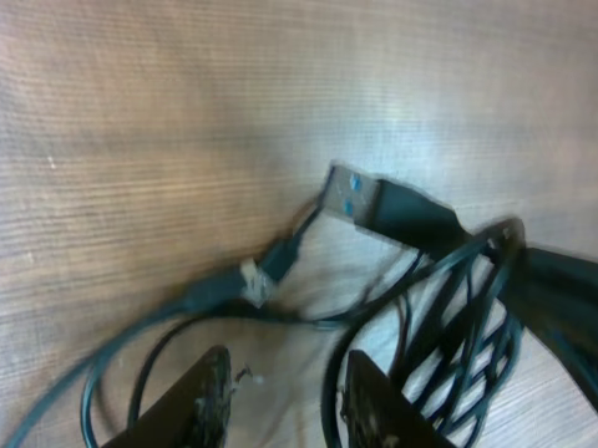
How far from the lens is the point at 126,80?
0.138 meters

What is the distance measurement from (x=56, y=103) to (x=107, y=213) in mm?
39

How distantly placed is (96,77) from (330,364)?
161 mm

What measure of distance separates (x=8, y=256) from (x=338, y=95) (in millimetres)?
141

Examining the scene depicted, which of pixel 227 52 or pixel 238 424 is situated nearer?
pixel 227 52

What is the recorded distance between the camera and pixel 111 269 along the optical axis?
14.7 cm

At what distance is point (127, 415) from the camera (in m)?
0.160

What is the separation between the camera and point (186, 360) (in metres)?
0.168

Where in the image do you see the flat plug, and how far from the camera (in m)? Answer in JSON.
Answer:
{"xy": [354, 197], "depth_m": 0.100}

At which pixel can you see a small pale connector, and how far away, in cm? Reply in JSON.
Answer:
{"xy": [257, 280], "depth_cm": 17.7}

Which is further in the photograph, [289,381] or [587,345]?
[289,381]

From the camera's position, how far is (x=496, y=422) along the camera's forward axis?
0.296 meters

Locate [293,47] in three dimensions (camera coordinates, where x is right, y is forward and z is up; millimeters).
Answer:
(-2, 166, 72)

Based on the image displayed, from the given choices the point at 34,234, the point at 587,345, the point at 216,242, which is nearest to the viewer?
the point at 587,345

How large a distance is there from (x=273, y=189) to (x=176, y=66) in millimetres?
61

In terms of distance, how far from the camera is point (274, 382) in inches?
7.57

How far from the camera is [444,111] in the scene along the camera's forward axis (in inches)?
8.37

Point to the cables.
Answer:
[441,316]

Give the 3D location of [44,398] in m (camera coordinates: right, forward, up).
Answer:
(-0.093, 0.144, -0.064)

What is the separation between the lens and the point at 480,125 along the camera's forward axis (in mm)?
228
